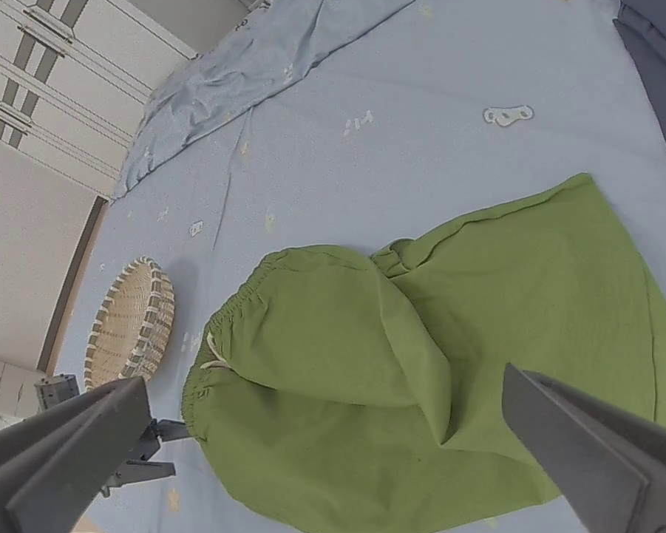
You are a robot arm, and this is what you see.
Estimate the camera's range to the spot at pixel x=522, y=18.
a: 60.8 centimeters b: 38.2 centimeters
b
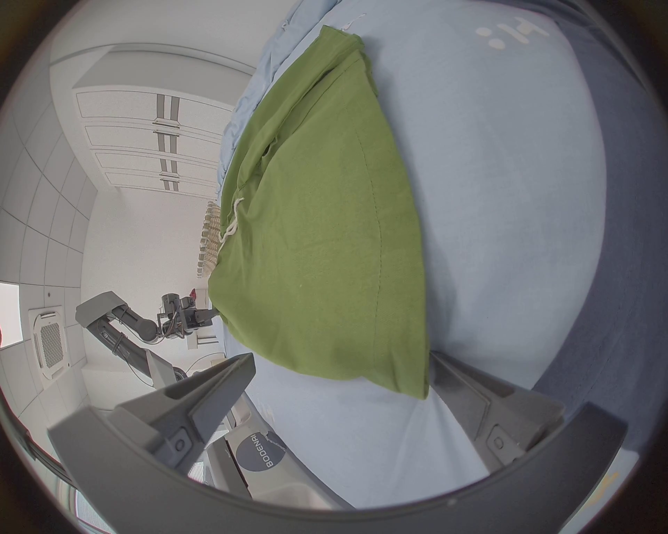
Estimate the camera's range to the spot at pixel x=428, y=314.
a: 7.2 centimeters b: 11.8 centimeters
a
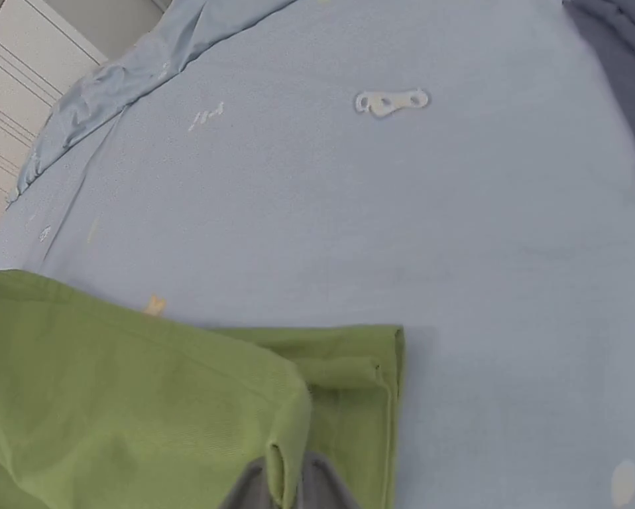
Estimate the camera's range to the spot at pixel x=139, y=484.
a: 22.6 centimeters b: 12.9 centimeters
b
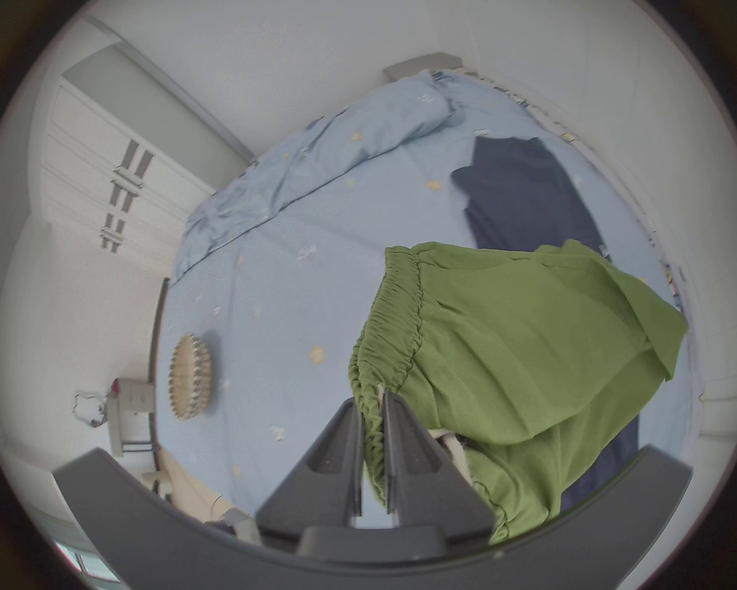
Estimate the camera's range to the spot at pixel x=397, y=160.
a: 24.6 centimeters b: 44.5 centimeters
b
